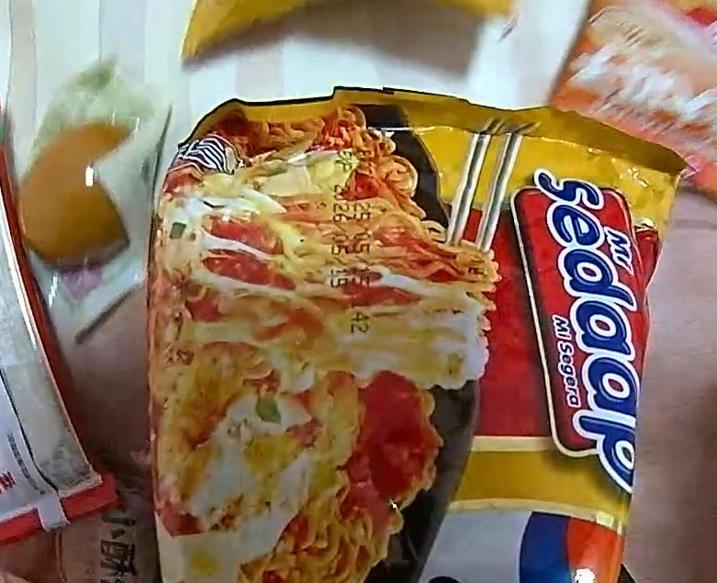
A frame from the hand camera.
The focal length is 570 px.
Distance from camera to the noodle packet near (396, 427): does it exceed 3 cm? (yes/no)
Yes
If you measured from the camera, would the spot at (264, 480) or the spot at (35, 515) be closer? Use a full sentence.
For the spot at (264, 480) versus the spot at (35, 515), closer to the camera is the spot at (264, 480).
distance from the noodle packet near (396, 427) to the spot at (473, 213)? Use a full sentence.
The noodle packet near (396, 427) and the spot at (473, 213) sit about 4.0 cm from each other.
What is the depth value of the spot at (451, 174)? Use a full sentence.
The camera sees the spot at (451, 174) at a depth of 10.1 cm.
The spot at (451, 174) is how far from the spot at (476, 134)? Use a full sentence.
The distance from the spot at (476, 134) to the spot at (451, 174) is 1.2 cm.
Camera distance of the spot at (321, 263)? Use a full sentence.
The spot at (321, 263) lies at roughly 9.1 cm from the camera.
what depth is the spot at (473, 213) at
Use a full sentence.
In this image, the depth of the spot at (473, 213) is roughly 9.7 cm.
What's the distance to the spot at (476, 134) from the camera position? Use a full sentence.
From where the picture was taken, the spot at (476, 134) is about 10.5 cm away.
